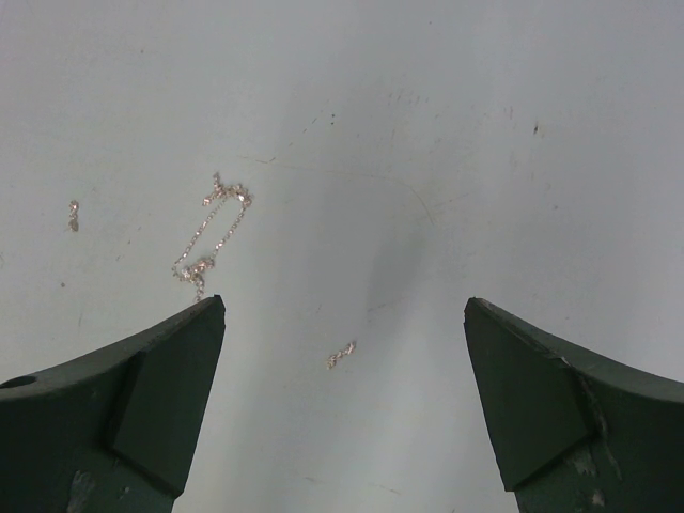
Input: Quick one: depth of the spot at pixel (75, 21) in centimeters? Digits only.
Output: 38.1
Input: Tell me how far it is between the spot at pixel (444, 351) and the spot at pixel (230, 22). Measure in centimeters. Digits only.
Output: 32.3
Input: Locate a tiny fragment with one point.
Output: (340, 355)
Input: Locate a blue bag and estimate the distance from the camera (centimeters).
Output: not in the image
